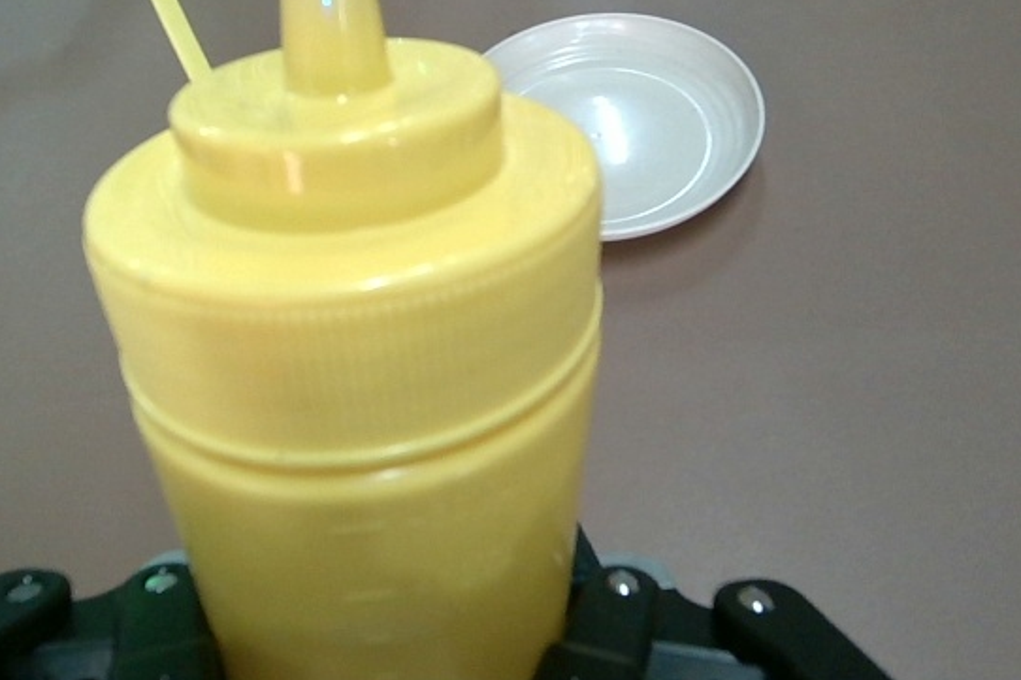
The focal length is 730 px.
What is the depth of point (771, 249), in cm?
40.1
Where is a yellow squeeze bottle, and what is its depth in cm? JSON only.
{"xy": [343, 266], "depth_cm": 6.0}
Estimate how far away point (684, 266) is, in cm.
40.3
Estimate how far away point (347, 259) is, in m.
0.060
